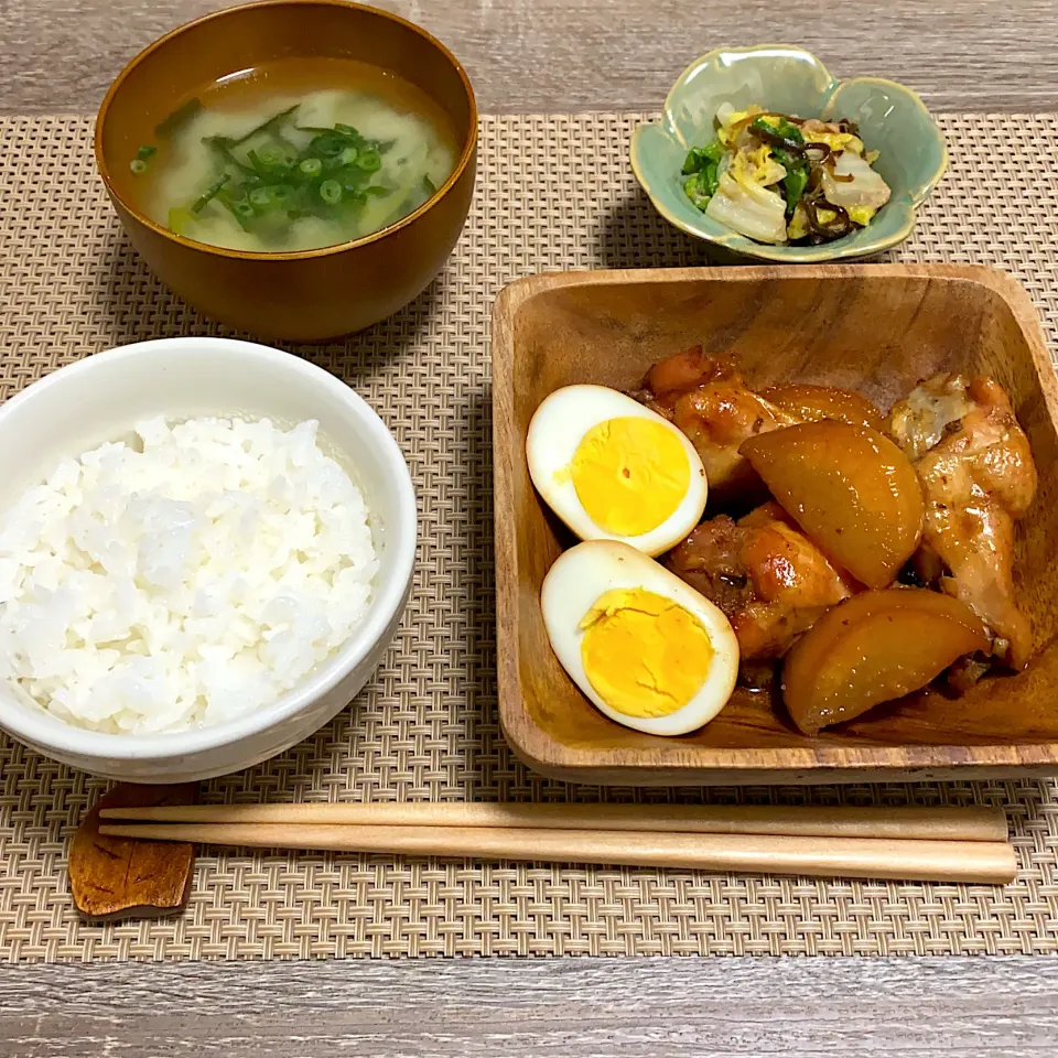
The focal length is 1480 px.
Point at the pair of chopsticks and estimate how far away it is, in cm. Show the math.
Pixel: (615, 837)
Endpoints: (106, 823), (1012, 850)
Size in the image = sqrt((1012 - 106)**2 + (850 - 823)**2) = 906 px
Actual size ~ 22.4 cm
Depth = focal length * actual size / size in the image = 1480 * 22.4 / 906 = 36.6 cm
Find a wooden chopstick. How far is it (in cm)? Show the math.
Pixel: (615, 850)
Endpoints: (99, 830), (1012, 863)
Size in the image = sqrt((1012 - 99)**2 + (863 - 830)**2) = 914 px
Actual size ~ 22.4 cm
Depth = focal length * actual size / size in the image = 1480 * 22.4 / 914 = 36.3 cm
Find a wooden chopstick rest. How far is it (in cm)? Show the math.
Pixel: (128, 861)
Endpoints: (101, 917), (165, 786)
Size in the image = sqrt((165 - 101)**2 + (917 - 786)**2) = 146 px
Actual size ~ 3.6 cm
Depth = focal length * actual size / size in the image = 1480 * 3.6 / 146 = 36.5 cm
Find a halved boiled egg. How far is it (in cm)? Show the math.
Pixel: (639, 639)
Endpoints: (556, 562), (716, 712)
Size in the image = sqrt((716 - 556)**2 + (712 - 562)**2) = 219 px
Actual size ~ 5.5 cm
Depth = focal length * actual size / size in the image = 1480 * 5.5 / 219 = 37.2 cm
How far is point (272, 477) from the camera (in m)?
0.373
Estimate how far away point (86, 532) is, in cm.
35.7
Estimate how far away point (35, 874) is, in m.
0.369
